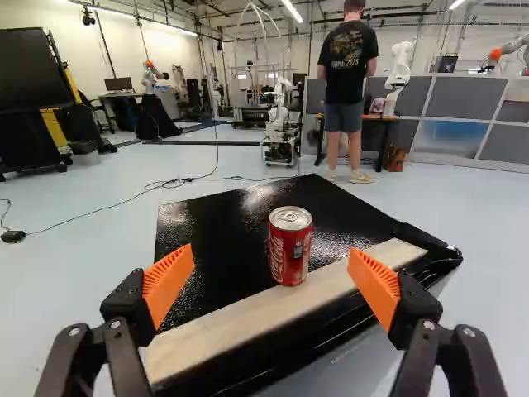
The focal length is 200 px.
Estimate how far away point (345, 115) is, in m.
2.270
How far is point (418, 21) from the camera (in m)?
5.713
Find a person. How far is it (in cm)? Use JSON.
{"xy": [345, 74], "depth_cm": 202.5}
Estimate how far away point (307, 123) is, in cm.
340.1
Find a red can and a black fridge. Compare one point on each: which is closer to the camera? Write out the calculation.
Red can: at (289, 248), depth ≈ 24.4 cm
Black fridge: at (223, 228), depth ≈ 40.4 cm
Comparison: 24.4 < 40.4
Closer to the camera: red can
